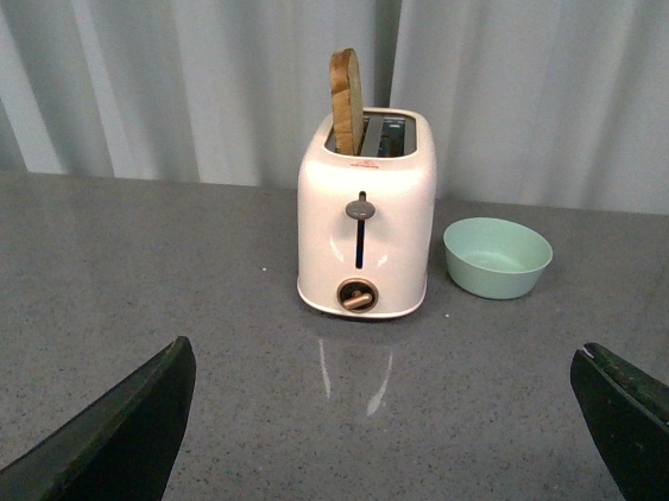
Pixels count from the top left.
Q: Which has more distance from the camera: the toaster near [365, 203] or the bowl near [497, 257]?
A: The bowl is further away.
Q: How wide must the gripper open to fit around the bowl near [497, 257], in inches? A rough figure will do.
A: 5 in
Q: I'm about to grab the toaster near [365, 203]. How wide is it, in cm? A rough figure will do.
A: It's about 12 cm across.
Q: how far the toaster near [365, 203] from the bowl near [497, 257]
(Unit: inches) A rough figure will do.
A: I get 11 in.
